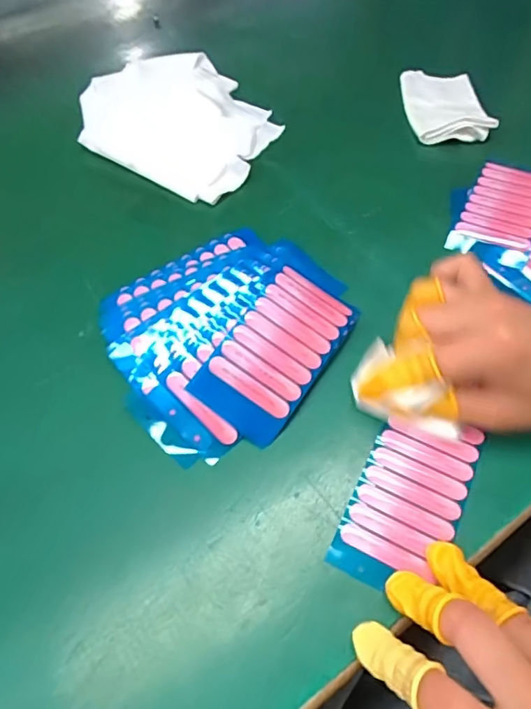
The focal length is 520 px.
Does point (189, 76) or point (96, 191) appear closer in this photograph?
point (96, 191)

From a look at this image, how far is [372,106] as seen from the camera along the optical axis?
0.49m

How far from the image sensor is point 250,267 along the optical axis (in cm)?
34.1

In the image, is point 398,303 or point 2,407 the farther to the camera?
point 398,303

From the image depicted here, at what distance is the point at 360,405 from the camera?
0.30 meters

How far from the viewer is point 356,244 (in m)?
0.37

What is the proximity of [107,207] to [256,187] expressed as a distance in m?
0.11

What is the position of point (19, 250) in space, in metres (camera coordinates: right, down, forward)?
(-0.175, -0.074, 0.371)

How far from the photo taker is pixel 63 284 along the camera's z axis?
35.1cm

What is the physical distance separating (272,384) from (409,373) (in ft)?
0.25

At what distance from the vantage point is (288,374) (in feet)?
0.98

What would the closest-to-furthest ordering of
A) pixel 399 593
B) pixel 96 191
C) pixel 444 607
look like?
1. pixel 444 607
2. pixel 399 593
3. pixel 96 191

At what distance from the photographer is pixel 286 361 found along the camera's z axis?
0.988 ft

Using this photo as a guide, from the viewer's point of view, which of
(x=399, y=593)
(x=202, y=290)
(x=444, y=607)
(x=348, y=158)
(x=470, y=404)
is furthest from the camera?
(x=348, y=158)

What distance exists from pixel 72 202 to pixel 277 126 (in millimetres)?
181

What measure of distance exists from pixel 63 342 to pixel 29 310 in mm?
37

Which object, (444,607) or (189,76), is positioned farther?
(189,76)

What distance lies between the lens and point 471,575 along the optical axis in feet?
0.80

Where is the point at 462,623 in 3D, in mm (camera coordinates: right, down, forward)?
(79, 108, 209)

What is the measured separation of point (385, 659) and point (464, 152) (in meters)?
0.39

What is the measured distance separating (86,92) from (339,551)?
423mm

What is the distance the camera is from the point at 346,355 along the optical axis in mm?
331

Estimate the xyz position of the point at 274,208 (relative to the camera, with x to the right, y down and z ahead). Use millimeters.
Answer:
(7, -110, 391)
